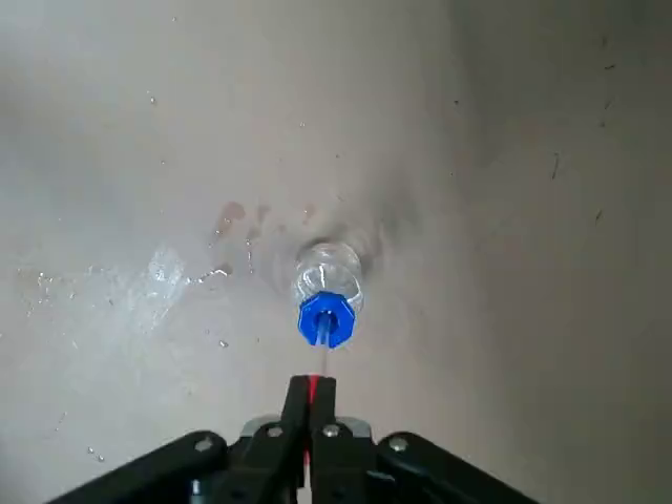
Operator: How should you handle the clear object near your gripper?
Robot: Grip it gently and steadily, so it isn't crushed or knocked over.
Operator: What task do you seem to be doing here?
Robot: I seem to be reaching for or working with the small blue-topped container.
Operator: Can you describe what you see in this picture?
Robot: A small clear container with a blue faceted cap sits on a pale, stained surface dotted with droplets, with my black gripper jaws just in front of it.
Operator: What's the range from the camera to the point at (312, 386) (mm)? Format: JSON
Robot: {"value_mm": 138}
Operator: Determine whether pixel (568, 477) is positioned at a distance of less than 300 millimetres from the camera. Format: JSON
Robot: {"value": false}
